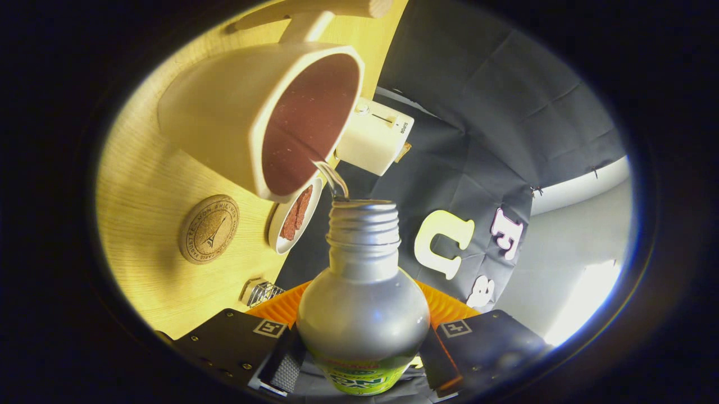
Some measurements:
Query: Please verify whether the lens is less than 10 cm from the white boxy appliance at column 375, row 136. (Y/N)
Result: N.
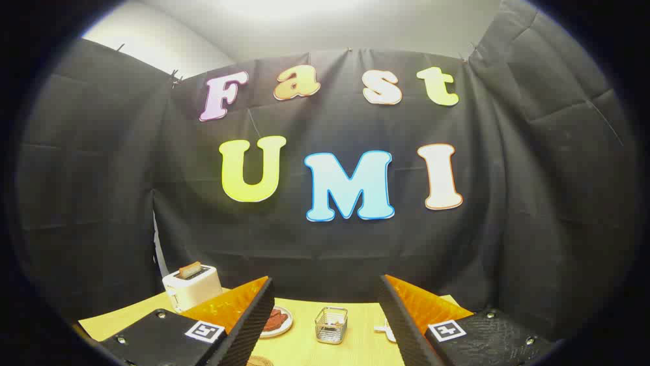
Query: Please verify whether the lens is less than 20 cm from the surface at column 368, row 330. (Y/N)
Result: N.
